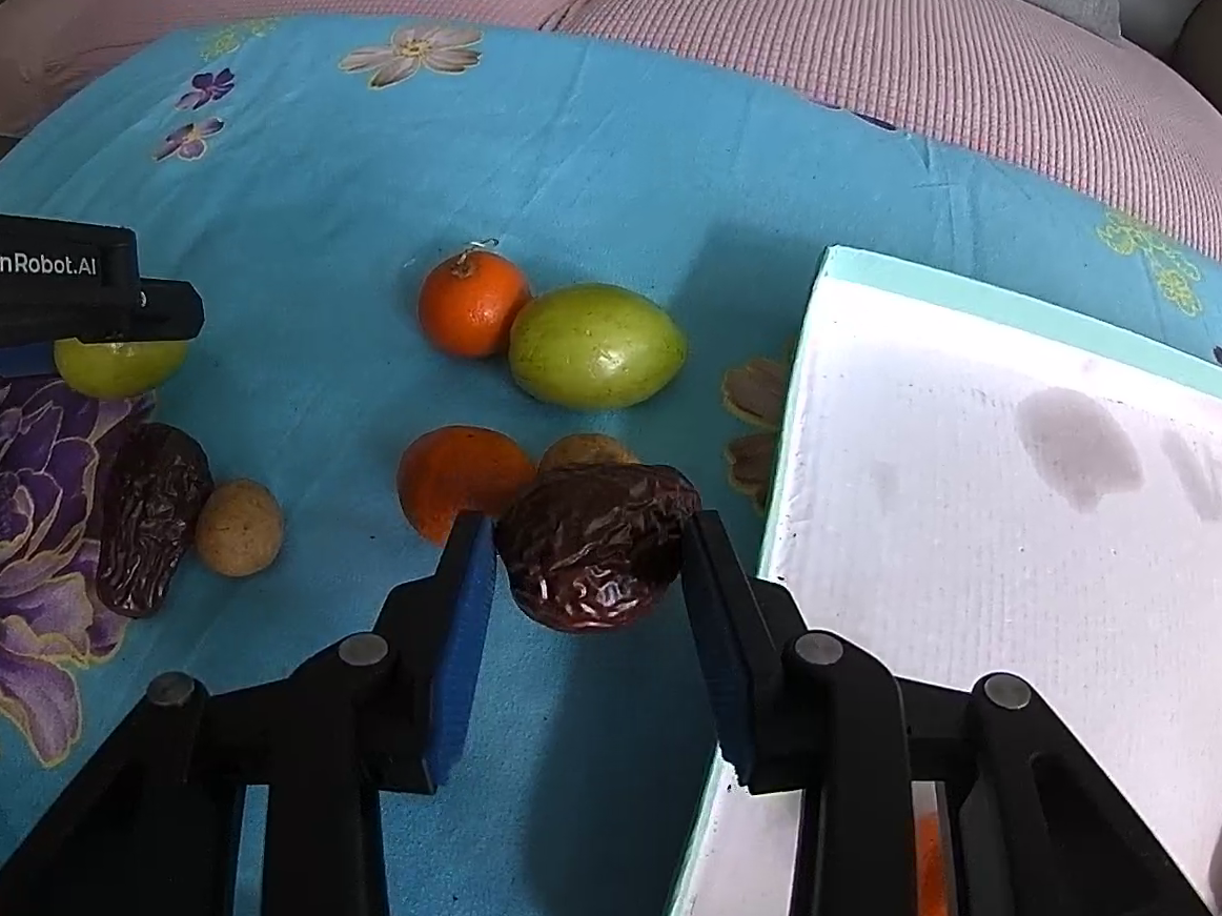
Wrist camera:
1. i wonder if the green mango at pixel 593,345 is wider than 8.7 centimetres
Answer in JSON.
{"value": false}
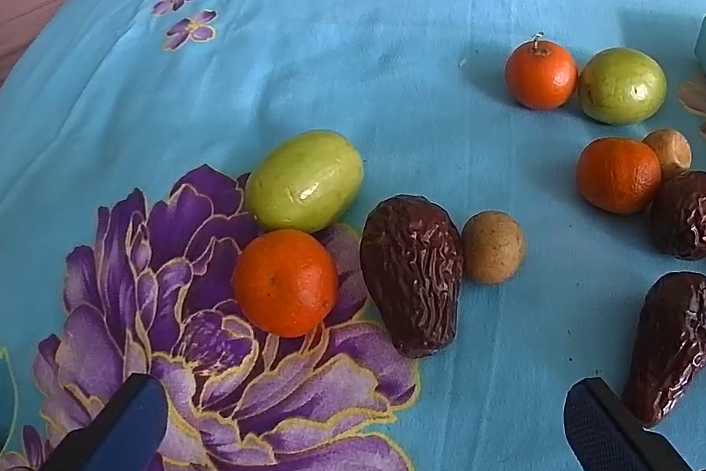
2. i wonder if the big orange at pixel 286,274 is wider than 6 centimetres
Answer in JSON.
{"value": false}
